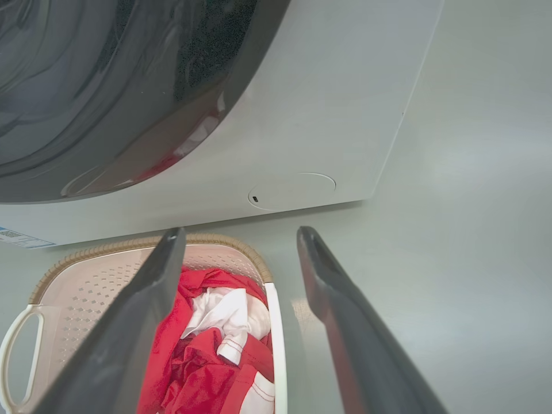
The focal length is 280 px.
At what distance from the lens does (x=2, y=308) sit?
1.544 feet

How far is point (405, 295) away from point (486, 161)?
0.215m

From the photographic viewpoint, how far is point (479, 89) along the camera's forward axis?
17.78 inches

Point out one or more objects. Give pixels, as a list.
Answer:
- basket (113,248)

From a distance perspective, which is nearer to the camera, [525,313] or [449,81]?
[525,313]

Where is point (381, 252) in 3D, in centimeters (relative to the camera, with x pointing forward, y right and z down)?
(38.1, 13.8, 6.0)

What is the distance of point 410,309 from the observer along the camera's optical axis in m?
0.344

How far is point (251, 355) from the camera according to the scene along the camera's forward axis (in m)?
0.265

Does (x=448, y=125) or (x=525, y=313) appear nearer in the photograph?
(x=525, y=313)

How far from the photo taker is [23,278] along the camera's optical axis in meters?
0.478

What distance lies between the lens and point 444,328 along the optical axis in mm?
328

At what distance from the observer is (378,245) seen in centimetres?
38.6

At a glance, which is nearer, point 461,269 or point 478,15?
point 461,269

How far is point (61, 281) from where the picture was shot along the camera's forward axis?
0.914ft

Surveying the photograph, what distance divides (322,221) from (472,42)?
38.6 centimetres

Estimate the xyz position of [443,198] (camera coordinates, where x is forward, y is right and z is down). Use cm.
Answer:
(39.4, 22.1, -1.1)

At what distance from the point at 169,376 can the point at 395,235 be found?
32.3 cm

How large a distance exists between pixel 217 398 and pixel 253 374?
1.76 inches
